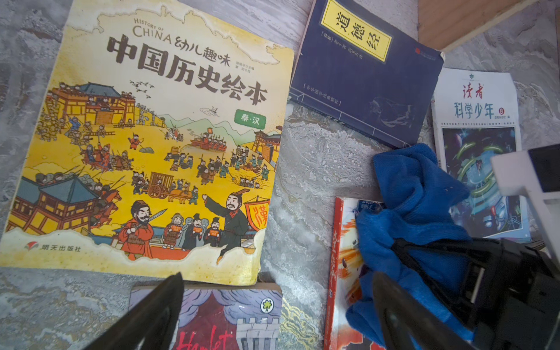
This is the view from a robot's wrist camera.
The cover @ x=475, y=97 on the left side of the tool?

No.

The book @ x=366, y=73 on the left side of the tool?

No.

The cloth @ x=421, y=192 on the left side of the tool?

No.

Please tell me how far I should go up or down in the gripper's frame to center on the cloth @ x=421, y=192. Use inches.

0.8 in down.

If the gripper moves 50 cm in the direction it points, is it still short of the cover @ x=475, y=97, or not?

No.

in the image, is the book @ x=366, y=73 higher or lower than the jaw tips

Higher.

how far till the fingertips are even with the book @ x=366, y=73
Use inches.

Approx. 7.8 in.

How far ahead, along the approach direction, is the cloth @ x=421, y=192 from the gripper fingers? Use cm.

Approx. 10.9 cm.

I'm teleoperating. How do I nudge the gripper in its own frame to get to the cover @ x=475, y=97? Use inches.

12.2 in right, 1.8 in up, 10.3 in forward.

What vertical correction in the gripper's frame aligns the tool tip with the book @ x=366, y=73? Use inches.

3.2 in up.

